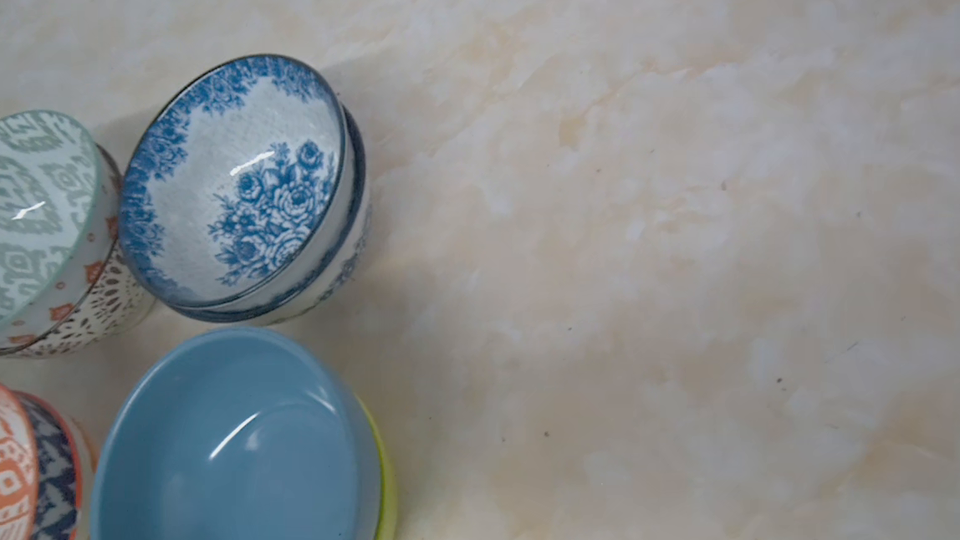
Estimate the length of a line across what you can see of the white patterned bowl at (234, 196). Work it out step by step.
Real span ≈ 11.7 cm
Edge pixels: (122, 248), (344, 122)
Apparent span = √((344 − 122)² + (248 − 122)²) = 255 px
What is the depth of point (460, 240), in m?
0.286
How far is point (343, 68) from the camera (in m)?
0.335
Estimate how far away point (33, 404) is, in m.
0.244
